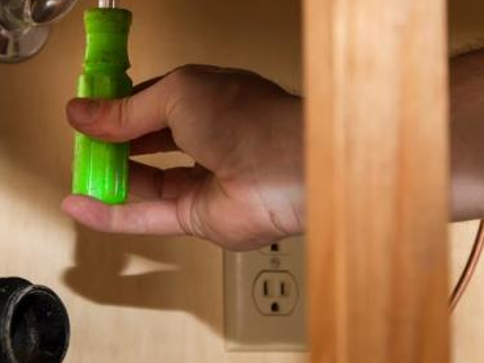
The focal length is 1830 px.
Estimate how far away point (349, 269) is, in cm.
69.5
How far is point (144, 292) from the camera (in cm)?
120.8
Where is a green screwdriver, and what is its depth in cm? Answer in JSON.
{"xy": [104, 68], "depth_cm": 107.1}
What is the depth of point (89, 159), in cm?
106.8
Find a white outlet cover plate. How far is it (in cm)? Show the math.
Pixel: (266, 298)
Opposite edges: (262, 350), (270, 244)
Apparent size = sqrt((270 - 262)**2 + (350 - 244)**2) = 106 px
True size ~ 7.2 cm
Distance = focal length * true size / apparent size = 1830 * 7.2 / 106 = 124.3 cm
